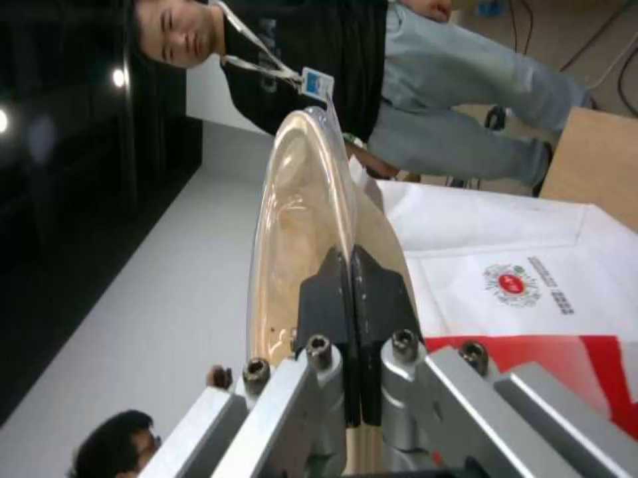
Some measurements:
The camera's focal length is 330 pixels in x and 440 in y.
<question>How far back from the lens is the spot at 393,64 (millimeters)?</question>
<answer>959 mm</answer>
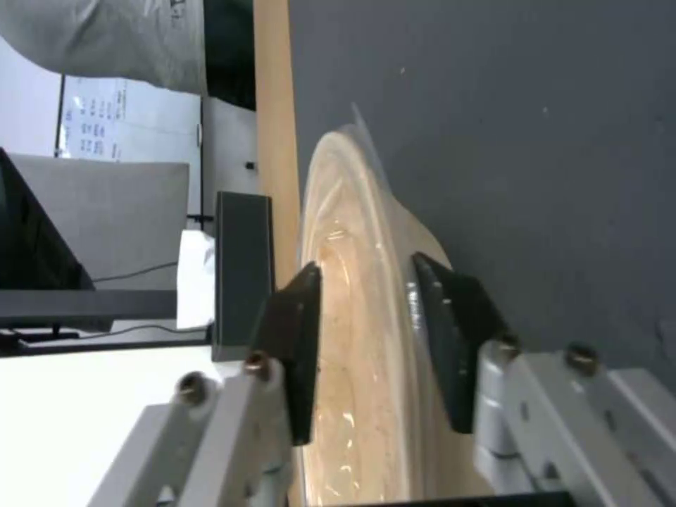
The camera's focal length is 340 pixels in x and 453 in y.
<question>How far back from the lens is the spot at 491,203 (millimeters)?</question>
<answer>163 mm</answer>
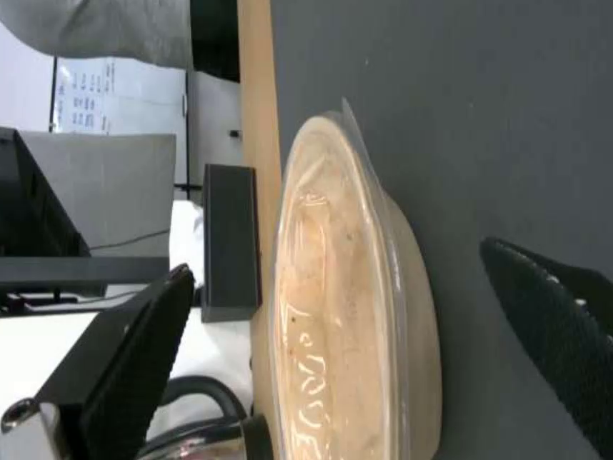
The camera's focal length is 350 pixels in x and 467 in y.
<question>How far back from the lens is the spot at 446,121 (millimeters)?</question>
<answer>193 mm</answer>
